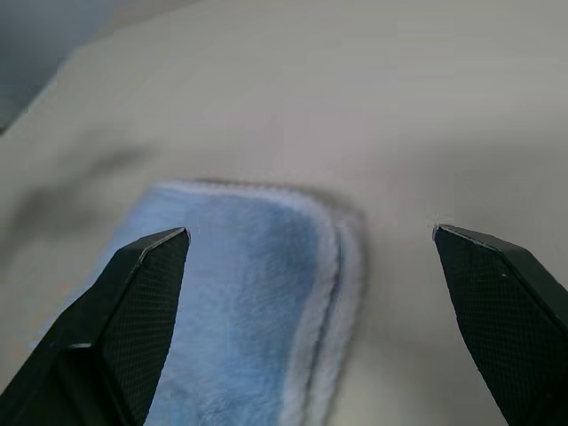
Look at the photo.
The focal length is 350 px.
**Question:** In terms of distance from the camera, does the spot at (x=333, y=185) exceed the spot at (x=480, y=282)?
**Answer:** yes

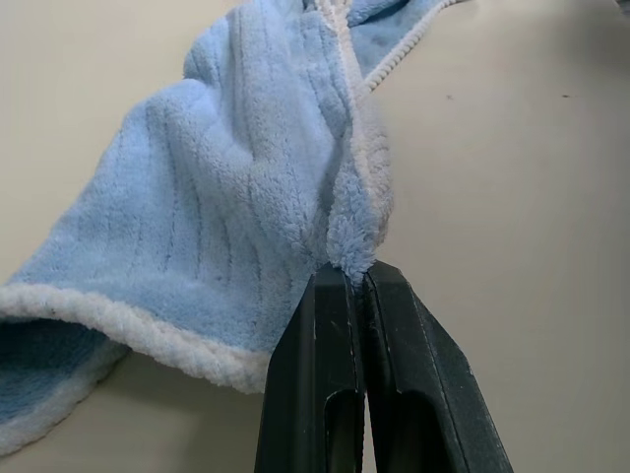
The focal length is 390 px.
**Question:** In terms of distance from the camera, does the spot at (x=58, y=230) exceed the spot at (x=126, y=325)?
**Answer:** yes

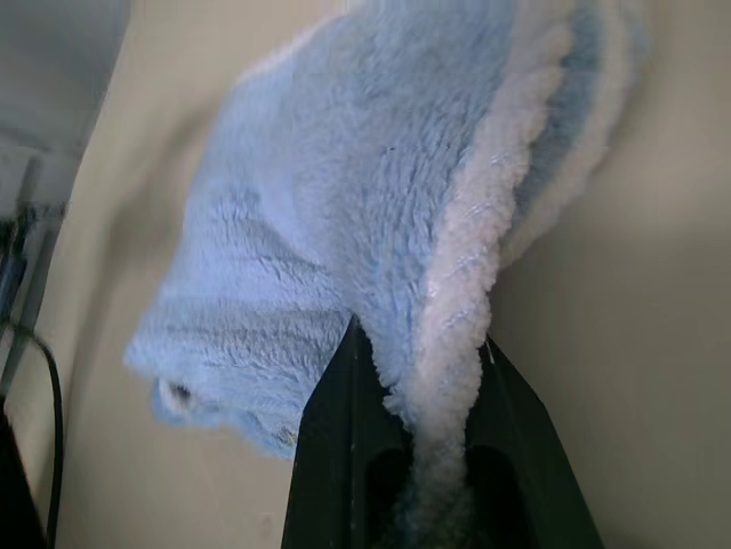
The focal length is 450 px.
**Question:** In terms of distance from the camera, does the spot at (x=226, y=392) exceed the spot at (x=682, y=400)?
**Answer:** yes

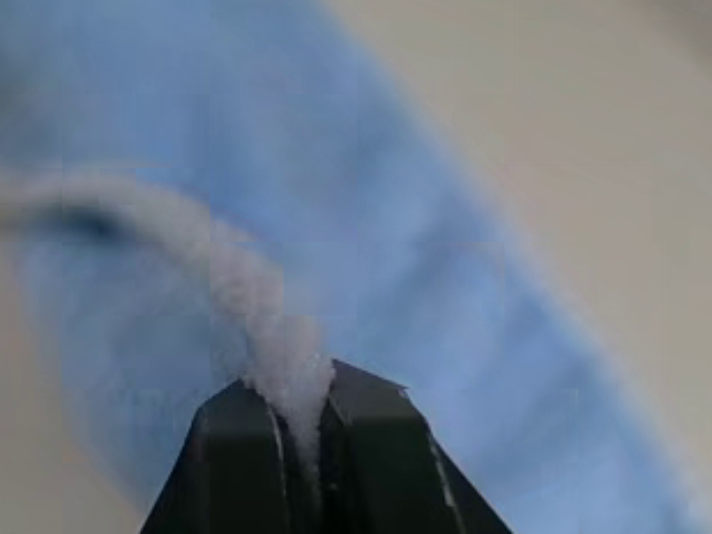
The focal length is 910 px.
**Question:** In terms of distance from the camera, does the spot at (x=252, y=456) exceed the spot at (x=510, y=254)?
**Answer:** no

